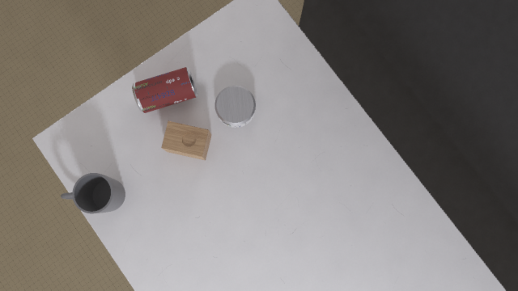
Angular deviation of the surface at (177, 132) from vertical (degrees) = 90
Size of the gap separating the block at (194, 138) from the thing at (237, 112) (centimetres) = 3
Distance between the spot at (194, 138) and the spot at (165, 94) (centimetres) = 11
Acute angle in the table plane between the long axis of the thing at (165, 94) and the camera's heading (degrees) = 71
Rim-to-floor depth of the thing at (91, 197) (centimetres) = 9
